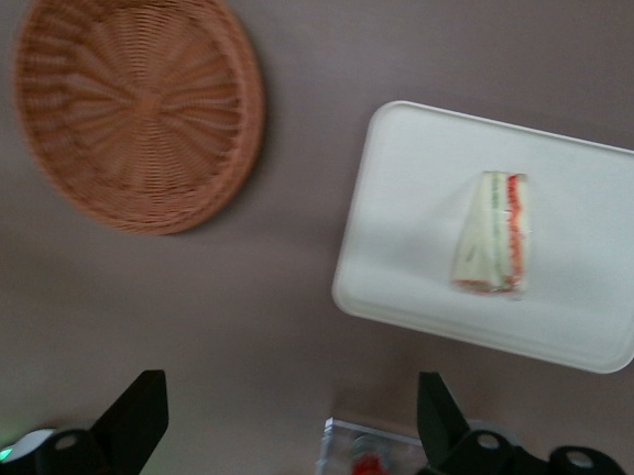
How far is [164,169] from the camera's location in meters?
0.528

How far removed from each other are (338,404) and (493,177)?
362 millimetres

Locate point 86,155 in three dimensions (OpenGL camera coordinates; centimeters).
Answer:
(-28.7, 10.2, -53.7)

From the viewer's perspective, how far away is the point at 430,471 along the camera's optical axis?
87mm

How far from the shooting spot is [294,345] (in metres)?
0.577

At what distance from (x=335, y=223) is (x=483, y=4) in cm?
28.9

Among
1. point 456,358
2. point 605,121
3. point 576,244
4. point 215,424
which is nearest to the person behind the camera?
point 605,121

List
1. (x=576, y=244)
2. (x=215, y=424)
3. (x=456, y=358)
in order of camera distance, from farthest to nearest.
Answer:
(x=215, y=424)
(x=456, y=358)
(x=576, y=244)

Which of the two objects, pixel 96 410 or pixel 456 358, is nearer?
pixel 456 358

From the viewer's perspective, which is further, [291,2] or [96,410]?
[96,410]

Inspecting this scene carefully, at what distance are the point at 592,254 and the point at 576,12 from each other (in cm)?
26.6

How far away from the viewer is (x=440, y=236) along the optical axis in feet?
1.680

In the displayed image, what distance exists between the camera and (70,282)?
60.2cm

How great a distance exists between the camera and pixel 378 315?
0.547m

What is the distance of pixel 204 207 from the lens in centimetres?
48.9

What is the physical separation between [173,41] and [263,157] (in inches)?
6.45

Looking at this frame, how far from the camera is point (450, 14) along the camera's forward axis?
17.90 inches

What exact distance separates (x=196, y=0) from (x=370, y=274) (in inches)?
14.10

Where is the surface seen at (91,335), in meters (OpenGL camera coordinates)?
(-0.324, -0.142, -0.618)

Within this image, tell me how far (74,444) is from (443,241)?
463 mm

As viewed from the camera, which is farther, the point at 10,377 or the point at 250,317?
the point at 10,377

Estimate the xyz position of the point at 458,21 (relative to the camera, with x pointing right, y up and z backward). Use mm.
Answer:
(152, 233, -455)

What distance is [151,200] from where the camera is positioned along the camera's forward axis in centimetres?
53.5
